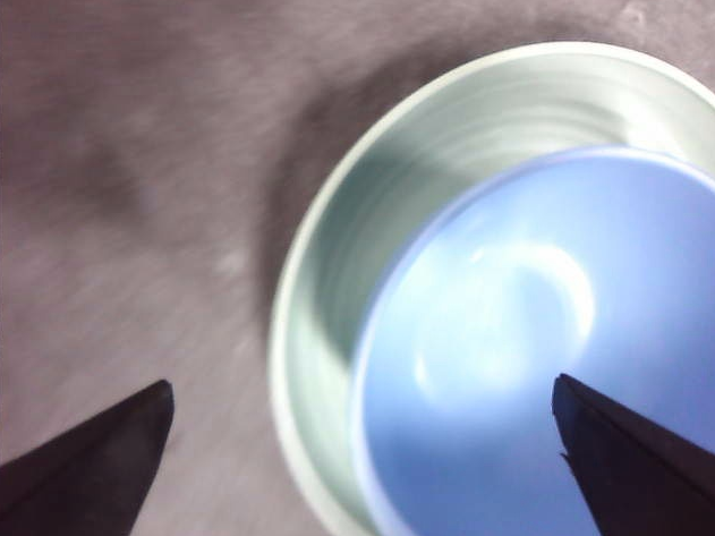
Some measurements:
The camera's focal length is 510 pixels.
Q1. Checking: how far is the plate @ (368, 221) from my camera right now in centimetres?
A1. 18.3

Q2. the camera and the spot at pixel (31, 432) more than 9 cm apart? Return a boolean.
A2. true

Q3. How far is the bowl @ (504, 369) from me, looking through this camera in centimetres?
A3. 19.8

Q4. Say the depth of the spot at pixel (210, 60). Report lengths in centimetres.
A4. 16.3

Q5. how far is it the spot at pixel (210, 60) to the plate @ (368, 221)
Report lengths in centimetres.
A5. 7.3

